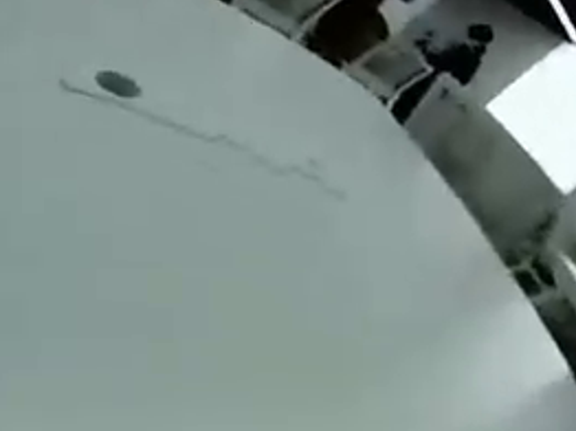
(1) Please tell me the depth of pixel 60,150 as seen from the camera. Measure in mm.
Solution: Its depth is about 248 millimeters.
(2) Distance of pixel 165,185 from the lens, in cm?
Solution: That's 28.7 centimeters.
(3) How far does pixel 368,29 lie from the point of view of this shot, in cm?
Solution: It's about 286.4 centimeters away.
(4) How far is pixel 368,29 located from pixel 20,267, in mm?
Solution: About 3025 millimeters, straight-line.
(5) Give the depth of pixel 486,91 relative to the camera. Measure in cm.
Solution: Around 505.6 centimeters.
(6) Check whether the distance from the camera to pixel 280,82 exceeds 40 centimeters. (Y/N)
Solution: Y
